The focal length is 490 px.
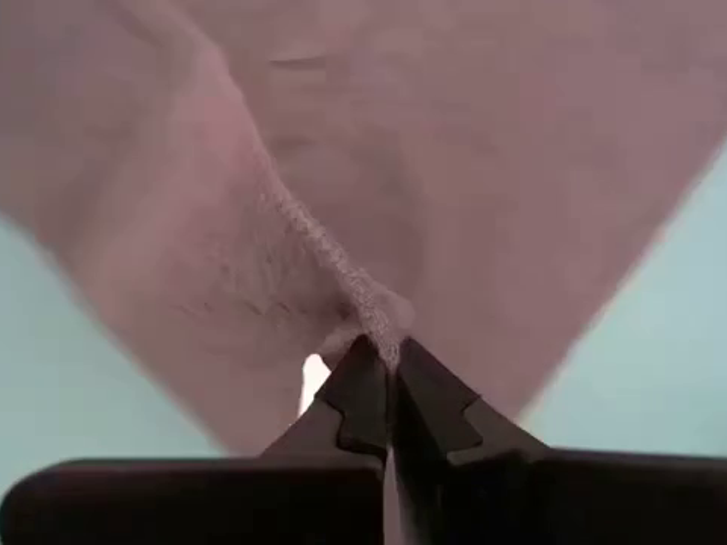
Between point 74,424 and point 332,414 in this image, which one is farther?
point 74,424

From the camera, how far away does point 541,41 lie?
331 millimetres

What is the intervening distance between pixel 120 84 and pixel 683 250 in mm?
384

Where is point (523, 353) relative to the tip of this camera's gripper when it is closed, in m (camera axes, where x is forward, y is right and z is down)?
(0.212, 0.099, 0.033)

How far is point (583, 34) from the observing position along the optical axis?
1.092ft

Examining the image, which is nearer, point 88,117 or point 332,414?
point 332,414

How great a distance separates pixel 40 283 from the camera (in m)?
0.318

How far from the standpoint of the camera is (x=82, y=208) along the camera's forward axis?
1.006 feet

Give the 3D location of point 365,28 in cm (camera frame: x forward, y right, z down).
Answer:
(32.7, 0.1, -16.3)

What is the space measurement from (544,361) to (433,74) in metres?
0.199

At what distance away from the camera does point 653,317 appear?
1.066ft

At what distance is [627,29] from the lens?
0.335m

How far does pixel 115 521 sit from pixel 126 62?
1.166 feet

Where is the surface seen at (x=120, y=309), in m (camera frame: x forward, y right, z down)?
(0.305, -0.158, 0.024)

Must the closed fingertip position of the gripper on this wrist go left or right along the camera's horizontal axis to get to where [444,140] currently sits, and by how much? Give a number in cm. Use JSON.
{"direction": "right", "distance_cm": 5.0}

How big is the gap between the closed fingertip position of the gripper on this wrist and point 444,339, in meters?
0.220

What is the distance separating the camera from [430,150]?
0.326 m

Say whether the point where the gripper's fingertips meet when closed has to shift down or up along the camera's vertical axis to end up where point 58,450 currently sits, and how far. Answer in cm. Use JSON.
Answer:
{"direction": "down", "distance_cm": 10.0}

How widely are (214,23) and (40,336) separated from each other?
245 mm

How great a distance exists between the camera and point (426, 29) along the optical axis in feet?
1.076

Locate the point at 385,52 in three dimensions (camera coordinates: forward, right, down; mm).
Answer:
(326, 14, -146)

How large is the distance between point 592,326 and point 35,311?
0.370 m

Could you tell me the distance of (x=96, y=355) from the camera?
0.316 metres

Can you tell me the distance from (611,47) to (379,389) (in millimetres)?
344
